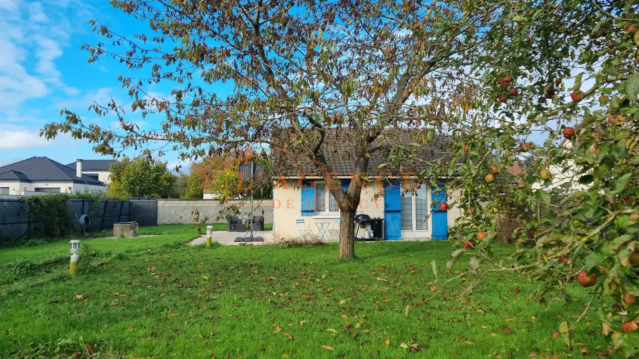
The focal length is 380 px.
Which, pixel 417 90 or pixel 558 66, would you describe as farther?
pixel 417 90

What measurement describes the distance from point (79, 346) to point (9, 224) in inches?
463

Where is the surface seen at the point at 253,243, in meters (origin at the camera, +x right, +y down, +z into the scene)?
(-2.17, 2.10, 12.39)

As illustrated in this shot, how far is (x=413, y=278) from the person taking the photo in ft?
22.1

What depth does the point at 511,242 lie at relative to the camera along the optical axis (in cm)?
1135

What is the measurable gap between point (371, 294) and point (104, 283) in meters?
4.42

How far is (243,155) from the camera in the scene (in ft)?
22.8

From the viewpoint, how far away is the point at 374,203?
12.7 m

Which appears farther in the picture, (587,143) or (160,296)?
(160,296)

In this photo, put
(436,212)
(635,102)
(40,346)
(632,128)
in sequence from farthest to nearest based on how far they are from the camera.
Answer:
(436,212), (40,346), (632,128), (635,102)

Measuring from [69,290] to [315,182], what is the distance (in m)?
7.94

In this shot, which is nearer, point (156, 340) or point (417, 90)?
point (156, 340)

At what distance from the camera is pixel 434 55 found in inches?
197

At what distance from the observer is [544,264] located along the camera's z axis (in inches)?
67.5

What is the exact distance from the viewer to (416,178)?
23.1 ft

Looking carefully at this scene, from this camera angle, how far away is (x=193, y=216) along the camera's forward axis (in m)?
21.4

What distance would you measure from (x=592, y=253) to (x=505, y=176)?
183cm

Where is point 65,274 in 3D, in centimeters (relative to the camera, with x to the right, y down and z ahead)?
(-449, 168, 667)

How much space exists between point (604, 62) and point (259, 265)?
7.02m

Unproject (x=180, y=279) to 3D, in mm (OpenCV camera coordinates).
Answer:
(-2471, 1777, 6716)

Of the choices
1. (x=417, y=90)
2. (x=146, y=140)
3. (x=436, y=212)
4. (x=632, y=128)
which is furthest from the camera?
(x=436, y=212)

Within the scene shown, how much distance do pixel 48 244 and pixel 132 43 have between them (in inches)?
343

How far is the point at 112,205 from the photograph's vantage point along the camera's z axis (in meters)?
18.6
